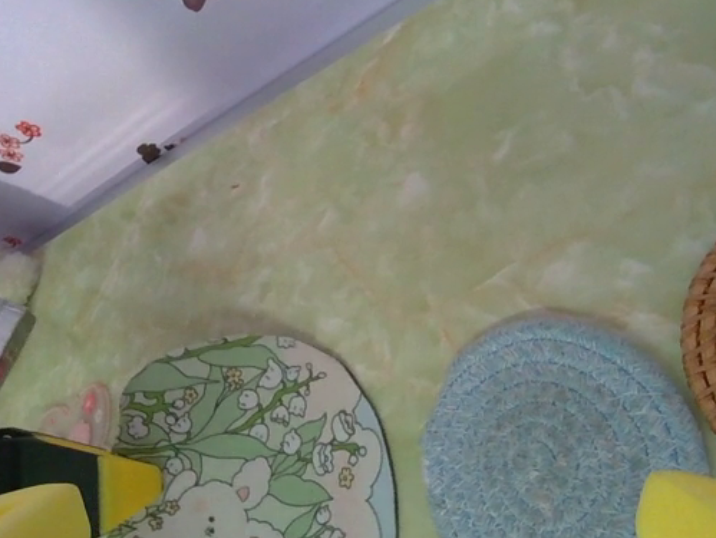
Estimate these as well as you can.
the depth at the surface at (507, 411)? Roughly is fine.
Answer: approx. 217 mm
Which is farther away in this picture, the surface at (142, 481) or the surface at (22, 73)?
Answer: the surface at (22, 73)
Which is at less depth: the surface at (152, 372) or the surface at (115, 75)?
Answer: the surface at (152, 372)
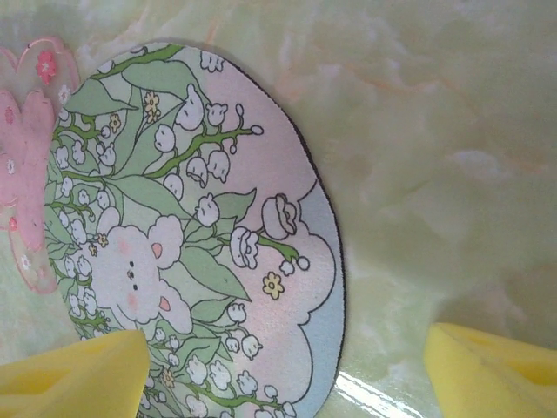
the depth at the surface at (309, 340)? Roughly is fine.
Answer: approx. 111 mm
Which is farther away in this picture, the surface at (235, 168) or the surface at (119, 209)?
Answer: the surface at (119, 209)
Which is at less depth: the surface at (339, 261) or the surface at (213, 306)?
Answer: the surface at (339, 261)
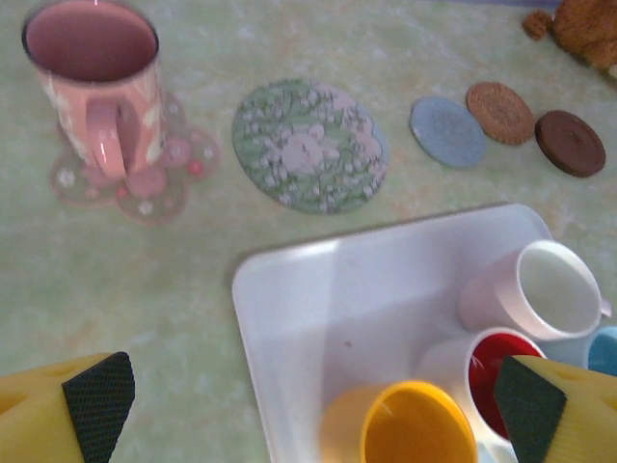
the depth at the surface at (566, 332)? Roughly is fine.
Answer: approx. 301 mm
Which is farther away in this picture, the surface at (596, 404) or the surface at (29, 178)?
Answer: the surface at (29, 178)
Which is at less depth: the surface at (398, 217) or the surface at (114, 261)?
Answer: the surface at (114, 261)
